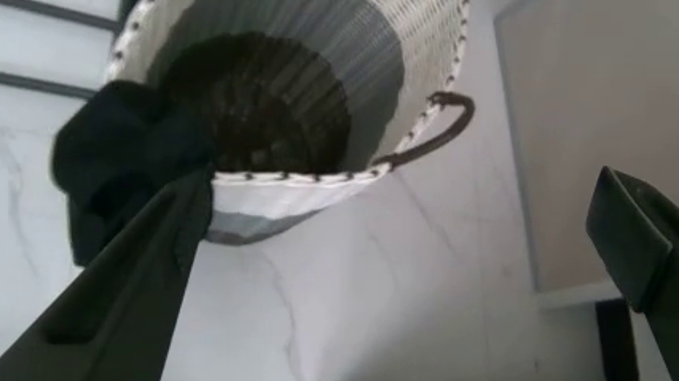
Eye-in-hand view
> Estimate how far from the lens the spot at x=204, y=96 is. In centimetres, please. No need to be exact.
Around 89 centimetres.
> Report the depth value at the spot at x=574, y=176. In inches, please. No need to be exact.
Around 45 inches.
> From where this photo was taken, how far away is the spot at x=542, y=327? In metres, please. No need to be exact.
Around 1.16 metres.
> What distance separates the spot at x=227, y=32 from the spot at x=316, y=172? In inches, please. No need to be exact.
Around 11 inches.
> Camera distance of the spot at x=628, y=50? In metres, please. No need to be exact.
Around 1.09 metres.
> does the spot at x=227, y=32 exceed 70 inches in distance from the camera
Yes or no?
No.
